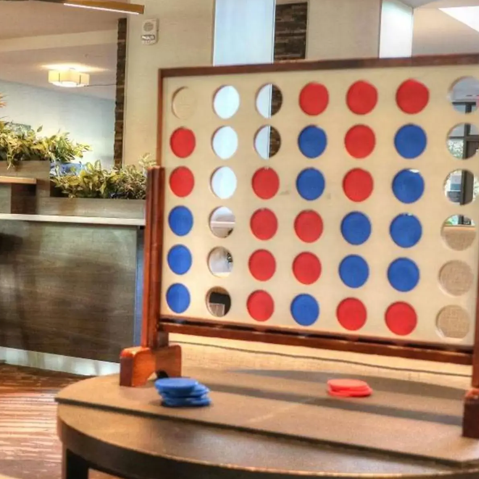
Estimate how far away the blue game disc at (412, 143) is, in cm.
159.9
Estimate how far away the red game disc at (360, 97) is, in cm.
163.6
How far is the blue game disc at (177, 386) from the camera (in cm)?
162.1
